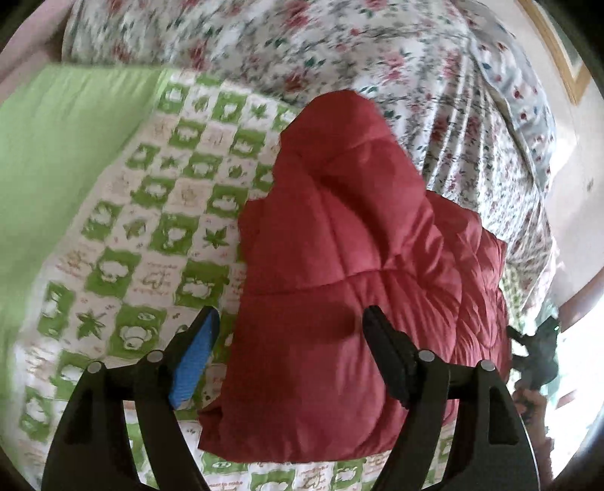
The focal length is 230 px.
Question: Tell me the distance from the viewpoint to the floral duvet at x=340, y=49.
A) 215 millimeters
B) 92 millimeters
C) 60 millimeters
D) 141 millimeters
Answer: A)

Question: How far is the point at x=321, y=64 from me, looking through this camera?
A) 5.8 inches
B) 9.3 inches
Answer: B)

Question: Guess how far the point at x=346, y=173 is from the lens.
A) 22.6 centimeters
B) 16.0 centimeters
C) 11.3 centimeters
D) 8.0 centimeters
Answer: B)

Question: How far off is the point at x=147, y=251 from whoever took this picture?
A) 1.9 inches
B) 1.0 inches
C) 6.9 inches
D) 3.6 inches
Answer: C)

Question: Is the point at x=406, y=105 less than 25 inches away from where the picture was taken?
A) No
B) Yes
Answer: B)

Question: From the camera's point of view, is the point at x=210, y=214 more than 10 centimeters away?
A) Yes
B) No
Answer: A)

